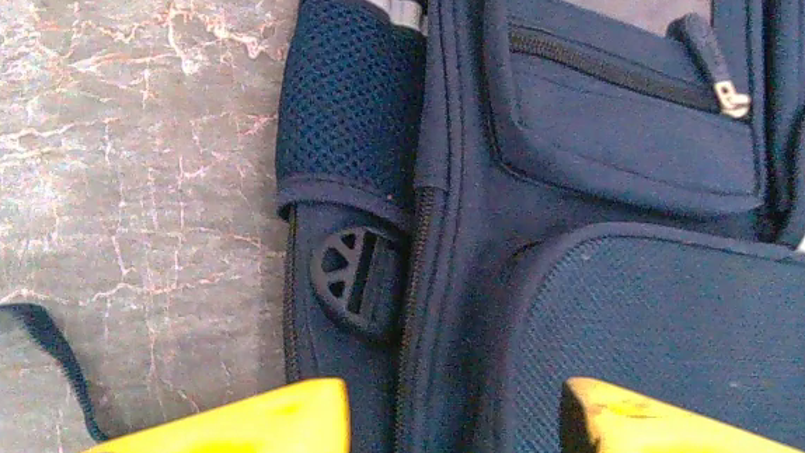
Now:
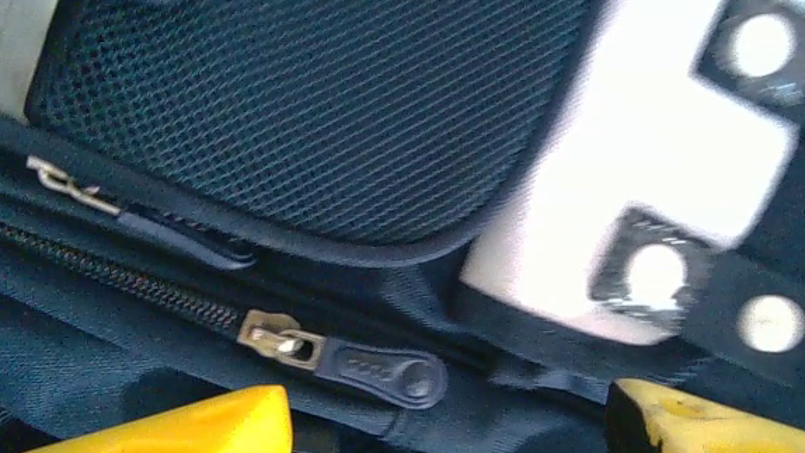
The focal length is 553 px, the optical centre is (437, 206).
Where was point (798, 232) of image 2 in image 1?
out of view
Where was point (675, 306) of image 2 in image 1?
out of view
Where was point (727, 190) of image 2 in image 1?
out of view
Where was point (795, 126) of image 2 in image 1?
out of view
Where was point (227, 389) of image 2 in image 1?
on the gripper
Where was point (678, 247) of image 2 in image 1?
out of view
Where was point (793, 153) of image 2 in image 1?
out of view
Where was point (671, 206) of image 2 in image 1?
out of view
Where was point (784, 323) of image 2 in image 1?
out of view
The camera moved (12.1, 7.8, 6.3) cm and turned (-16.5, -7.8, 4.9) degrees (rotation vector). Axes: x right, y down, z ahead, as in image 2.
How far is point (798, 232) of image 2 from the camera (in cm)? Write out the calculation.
Same point in image 1: out of view, so can't triangulate
Estimated depth ≈ 14.3 cm
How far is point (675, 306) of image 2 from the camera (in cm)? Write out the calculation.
Same point in image 1: out of view, so can't triangulate
Estimated depth ≈ 13.7 cm
